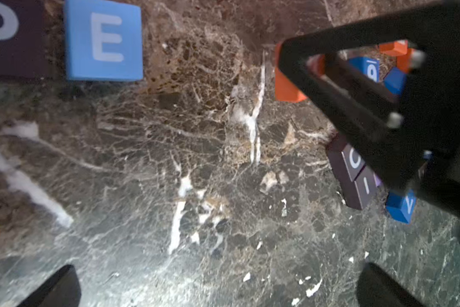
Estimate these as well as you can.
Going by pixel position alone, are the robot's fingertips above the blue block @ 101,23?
no
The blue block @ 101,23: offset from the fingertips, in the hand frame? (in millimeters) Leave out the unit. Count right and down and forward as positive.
[-47, -68, 58]
